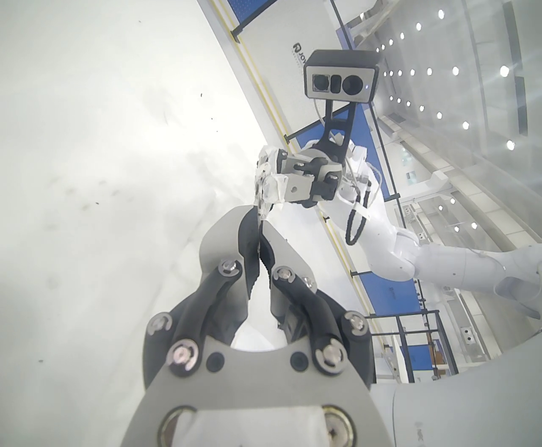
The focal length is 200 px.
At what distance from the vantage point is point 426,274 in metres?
0.429

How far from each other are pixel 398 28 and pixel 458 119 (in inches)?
105.49

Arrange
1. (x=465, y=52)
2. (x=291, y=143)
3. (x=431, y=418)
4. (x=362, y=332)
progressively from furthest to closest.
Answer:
(x=465, y=52), (x=291, y=143), (x=431, y=418), (x=362, y=332)

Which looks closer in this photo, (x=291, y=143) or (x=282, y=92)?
(x=282, y=92)

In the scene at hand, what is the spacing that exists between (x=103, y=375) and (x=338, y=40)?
3.125 meters

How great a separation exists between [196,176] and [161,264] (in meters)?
0.143

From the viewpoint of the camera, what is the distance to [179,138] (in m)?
0.292

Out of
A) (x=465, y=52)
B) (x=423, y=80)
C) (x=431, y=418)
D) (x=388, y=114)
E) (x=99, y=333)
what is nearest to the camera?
(x=99, y=333)

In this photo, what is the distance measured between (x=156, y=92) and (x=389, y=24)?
738.6cm

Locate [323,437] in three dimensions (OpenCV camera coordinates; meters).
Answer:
(0.016, 0.055, 0.048)

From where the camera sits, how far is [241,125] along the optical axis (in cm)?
48.6

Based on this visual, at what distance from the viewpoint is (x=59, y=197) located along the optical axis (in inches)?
6.15

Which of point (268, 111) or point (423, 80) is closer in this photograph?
point (268, 111)

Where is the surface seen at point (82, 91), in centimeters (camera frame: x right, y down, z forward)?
(-18.2, -13.3, 18.9)

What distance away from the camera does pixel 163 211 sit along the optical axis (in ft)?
0.785

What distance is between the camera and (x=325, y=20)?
2.090 meters

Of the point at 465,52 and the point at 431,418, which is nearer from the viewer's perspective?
the point at 431,418

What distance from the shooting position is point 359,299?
177.86 inches

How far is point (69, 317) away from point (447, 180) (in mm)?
6453

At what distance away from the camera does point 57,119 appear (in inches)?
6.49

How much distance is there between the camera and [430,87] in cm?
463.0

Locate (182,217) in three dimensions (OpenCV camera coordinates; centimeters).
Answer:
(-10.5, -0.8, 26.2)

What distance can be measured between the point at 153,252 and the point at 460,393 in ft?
1.701
